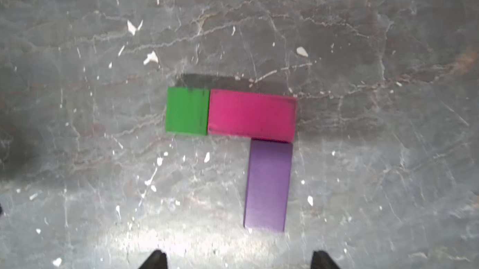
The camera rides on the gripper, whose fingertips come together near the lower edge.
distance from fingertips to the green block located at 186,100 = 4.0 inches
the pink block located at 258,116 along-axis offset from fingertips = 3.3 inches
fingertip plane to the purple block located at 269,167 = 2.8 inches
lateral correction for the purple block located at 269,167 = right
the pink block located at 258,116 left-right offset from the gripper axis = 0.4 inches to the right
Fingers up or down in cam image for the pink block located at 258,116 = up
